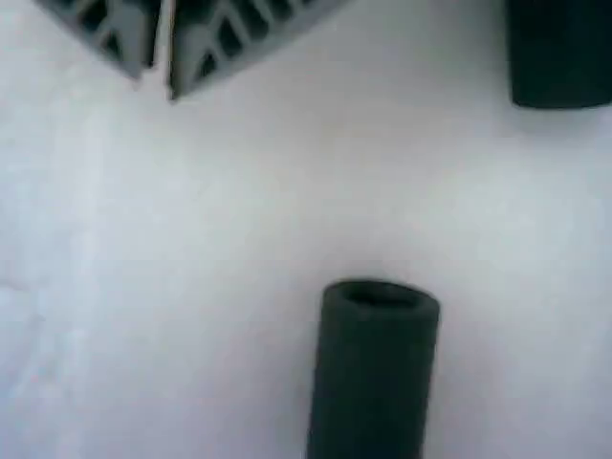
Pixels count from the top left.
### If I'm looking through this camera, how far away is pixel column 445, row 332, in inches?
6.0 in

